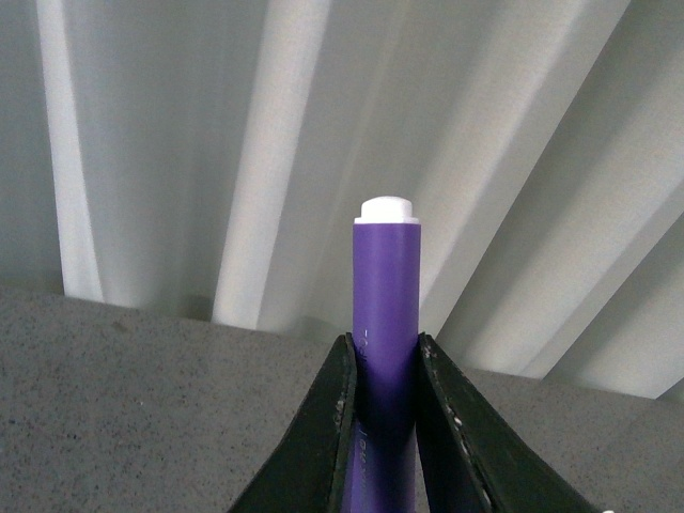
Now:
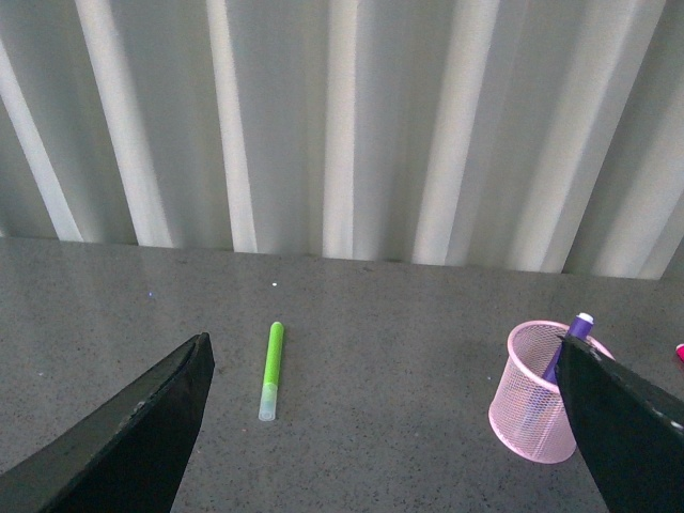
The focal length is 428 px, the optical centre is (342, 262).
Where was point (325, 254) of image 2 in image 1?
[66, 291]
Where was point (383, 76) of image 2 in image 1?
out of view
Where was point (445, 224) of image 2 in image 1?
[256, 273]
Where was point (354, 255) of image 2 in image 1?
[106, 297]
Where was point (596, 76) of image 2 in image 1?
[513, 81]
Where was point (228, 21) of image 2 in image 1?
out of view
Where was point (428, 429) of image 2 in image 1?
out of view
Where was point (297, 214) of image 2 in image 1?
[13, 214]
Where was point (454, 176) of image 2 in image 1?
[271, 202]
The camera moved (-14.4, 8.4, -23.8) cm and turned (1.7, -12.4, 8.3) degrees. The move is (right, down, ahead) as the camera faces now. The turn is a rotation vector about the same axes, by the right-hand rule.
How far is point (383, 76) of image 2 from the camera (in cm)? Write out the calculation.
In image 1: out of view, so can't triangulate
Depth by eye: about 53.2 cm
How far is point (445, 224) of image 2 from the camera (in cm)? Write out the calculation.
In image 1: (256, 273)
Lens distortion: small
Without the rotation = (256, 273) rotated by (-1.7, 12.4, -8.3) degrees = (353, 291)
Disparity in x = 353 - 445 = -92 px
Pixels from centre = 353 - 342 = 11 px
Depth = (focal length * move right - pixels from centre * move ahead) / disparity = (428 * (-14.4) - 11 * (-23.8)) / (-92) = (-6163.2 - (-261.8)) / (-92) = -5901.4 / (-92) = 64.1 cm
